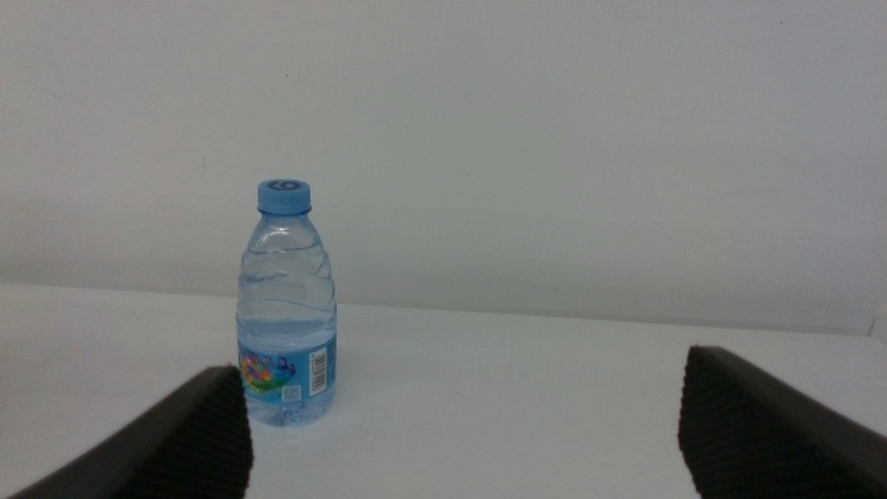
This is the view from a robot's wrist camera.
Q: How far is the bottle displaced sideways from the gripper fingers?
1. right: 11.1 centimeters 2. left: 11.1 centimeters
A: 2
Q: Estimate depth: the bottle.
1. 41.6 centimeters 2. 22.6 centimeters
A: 1
